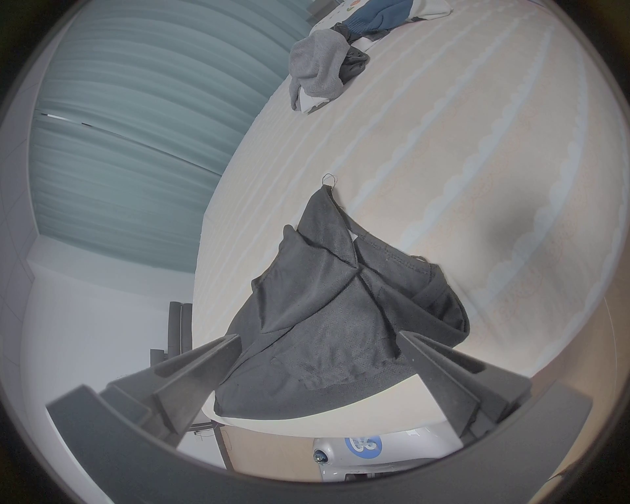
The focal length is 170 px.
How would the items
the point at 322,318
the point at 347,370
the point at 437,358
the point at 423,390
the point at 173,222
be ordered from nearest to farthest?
the point at 437,358 < the point at 423,390 < the point at 347,370 < the point at 322,318 < the point at 173,222

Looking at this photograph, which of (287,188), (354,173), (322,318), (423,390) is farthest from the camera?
(287,188)

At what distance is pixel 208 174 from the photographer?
1.327m

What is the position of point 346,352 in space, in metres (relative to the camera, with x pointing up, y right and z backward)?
(-0.088, 0.027, -0.136)

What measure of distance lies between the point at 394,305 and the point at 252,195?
464 mm

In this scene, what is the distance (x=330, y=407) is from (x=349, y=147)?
32.4 centimetres

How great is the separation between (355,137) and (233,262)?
0.417 m

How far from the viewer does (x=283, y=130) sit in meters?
0.437

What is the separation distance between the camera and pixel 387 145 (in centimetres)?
17.7

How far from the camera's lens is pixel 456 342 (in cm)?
8.3

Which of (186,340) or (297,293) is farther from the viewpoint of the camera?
(186,340)

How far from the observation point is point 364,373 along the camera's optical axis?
0.121 metres

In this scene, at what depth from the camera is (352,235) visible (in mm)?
181

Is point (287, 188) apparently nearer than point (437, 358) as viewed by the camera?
No

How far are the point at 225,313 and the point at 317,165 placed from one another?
0.435 metres

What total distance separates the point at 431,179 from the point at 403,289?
106 millimetres

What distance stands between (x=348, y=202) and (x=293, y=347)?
0.188 metres

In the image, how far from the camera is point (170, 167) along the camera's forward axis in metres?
1.140

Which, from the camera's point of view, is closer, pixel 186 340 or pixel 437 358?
pixel 437 358

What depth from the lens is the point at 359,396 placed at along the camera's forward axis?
0.393ft

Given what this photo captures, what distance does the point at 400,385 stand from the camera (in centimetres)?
10.7

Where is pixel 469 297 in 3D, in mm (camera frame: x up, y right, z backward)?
(-32, 111, -94)

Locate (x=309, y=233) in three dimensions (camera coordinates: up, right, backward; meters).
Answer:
(0.025, -0.008, -0.229)
